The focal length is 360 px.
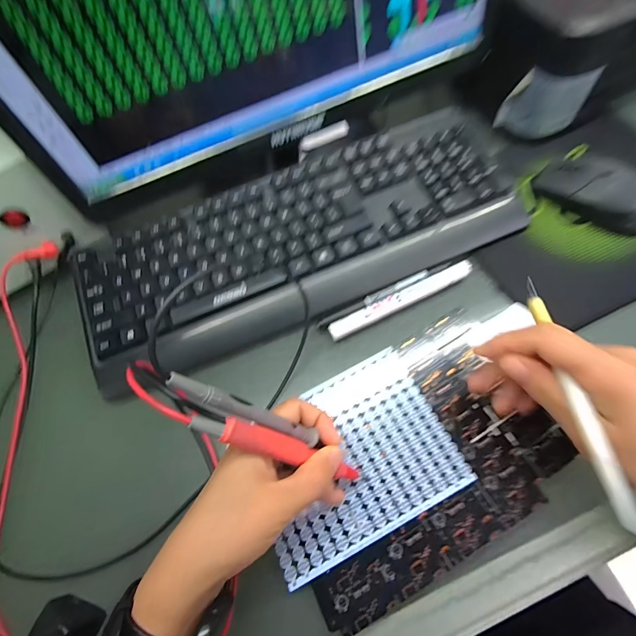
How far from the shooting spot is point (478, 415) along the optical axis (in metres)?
0.282

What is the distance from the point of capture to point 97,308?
0.336 meters

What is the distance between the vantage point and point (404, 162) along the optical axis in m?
0.366

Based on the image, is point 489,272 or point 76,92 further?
point 489,272

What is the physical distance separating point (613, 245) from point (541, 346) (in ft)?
0.741

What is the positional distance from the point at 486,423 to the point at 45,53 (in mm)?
421

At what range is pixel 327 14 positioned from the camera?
0.294 metres

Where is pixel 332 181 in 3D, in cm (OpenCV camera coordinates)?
(1.5, -14.0, 36.4)

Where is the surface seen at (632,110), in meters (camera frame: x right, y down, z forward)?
(0.414, -0.274, 0.467)

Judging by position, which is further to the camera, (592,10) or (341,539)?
(592,10)

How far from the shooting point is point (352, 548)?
0.828 ft

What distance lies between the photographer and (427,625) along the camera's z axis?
0.240 m

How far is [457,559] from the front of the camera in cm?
24.5

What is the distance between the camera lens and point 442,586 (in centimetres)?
25.0

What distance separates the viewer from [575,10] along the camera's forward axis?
12.64 inches

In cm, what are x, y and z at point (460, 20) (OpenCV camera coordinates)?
(13.6, -28.3, 33.8)

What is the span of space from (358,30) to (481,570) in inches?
17.42

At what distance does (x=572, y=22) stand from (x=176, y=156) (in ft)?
1.239

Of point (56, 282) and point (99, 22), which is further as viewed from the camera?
point (56, 282)

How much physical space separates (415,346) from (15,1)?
1.205 ft

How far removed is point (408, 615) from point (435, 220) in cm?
32.1
